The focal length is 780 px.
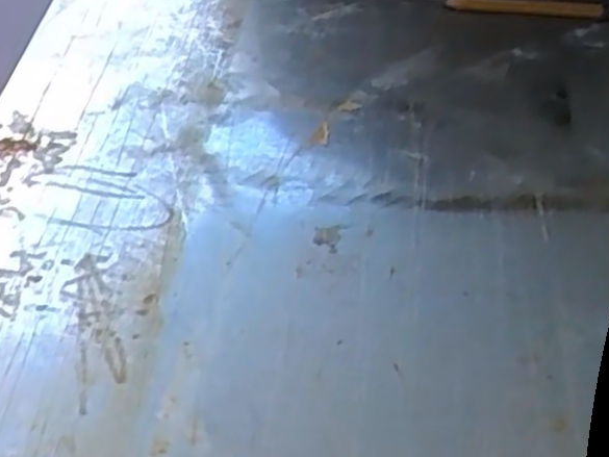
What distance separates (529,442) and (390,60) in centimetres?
21.8

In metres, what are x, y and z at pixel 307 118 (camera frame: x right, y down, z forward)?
(0.002, -0.056, 0.395)

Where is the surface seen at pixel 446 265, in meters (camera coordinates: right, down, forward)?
(0.059, 0.016, 0.328)

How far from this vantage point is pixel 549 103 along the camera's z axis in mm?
388

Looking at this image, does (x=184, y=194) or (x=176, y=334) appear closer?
(x=176, y=334)

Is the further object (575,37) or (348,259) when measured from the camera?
(575,37)

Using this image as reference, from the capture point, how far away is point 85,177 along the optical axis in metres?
0.38

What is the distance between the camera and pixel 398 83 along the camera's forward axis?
1.325 feet

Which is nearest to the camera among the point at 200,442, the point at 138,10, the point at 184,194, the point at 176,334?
the point at 200,442

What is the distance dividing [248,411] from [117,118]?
0.19 metres

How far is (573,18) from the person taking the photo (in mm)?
425

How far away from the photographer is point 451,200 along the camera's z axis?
352mm

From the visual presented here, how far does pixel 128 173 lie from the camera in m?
0.38

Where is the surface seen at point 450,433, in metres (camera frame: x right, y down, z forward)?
(0.052, 0.073, 0.281)

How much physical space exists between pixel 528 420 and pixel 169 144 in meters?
0.21

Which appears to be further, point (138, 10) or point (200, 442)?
point (138, 10)

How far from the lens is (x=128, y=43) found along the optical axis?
448mm

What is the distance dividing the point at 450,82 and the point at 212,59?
0.13 metres

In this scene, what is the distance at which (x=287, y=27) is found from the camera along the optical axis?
0.45 meters

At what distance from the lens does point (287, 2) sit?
464mm

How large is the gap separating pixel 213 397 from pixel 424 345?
0.08 metres

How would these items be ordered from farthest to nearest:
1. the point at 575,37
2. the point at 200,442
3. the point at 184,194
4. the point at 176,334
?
the point at 575,37 → the point at 184,194 → the point at 176,334 → the point at 200,442

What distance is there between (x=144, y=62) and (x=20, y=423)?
8.46 inches
